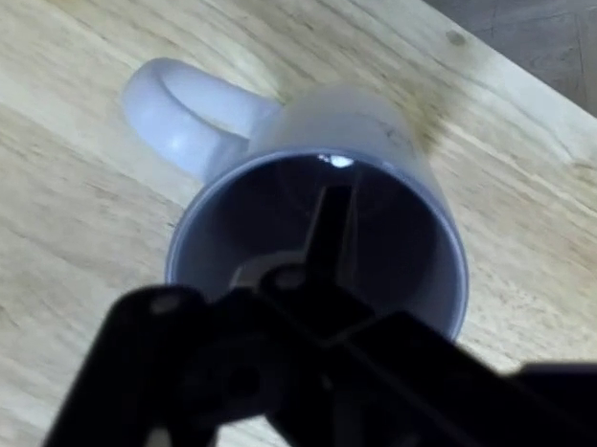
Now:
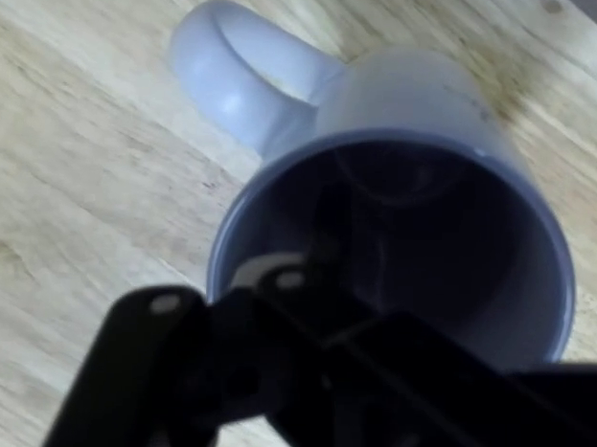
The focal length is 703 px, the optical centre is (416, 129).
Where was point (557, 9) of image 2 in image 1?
[461, 41]
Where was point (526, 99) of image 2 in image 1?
[445, 121]
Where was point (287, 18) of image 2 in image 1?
[229, 70]
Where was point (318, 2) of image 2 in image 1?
[255, 54]
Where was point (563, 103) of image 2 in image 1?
[478, 122]
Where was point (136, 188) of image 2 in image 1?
[107, 233]
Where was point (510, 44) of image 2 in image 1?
[425, 75]
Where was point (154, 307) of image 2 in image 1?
on the gripper
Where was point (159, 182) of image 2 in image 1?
[127, 226]
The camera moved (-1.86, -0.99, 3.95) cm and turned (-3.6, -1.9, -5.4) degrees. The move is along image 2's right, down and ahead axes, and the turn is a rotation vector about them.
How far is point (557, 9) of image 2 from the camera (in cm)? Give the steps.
Match in image 1: (461, 41)
Lens distortion: small
With the camera's turn undone = (461, 41) rotated by (3.6, 1.9, 5.4) degrees = (495, 1)
Disparity in x = 495 - 557 = -62 px
Pixels from centre = 495 - 416 = 79 px
Depth = (focal length * move right - pixels from centre * move ahead) / disparity = (703 * (-1.86) - 79 * 3.95) / (-62) = (-1307.58 - 312.05) / (-62) = -1619.63 / (-62) = 26.1 cm
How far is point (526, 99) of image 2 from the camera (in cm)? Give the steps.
Match in image 1: (445, 121)
Lens distortion: small
With the camera's turn undone = (445, 121) rotated by (3.6, 1.9, 5.4) degrees = (471, 81)
Disparity in x = 471 - 526 = -55 px
Pixels from centre = 471 - 416 = 55 px
Depth = (focal length * move right - pixels from centre * move ahead) / disparity = (703 * (-1.86) - 55 * 3.95) / (-55) = (-1307.58 - 217.25) / (-55) = -1524.83 / (-55) = 27.7 cm
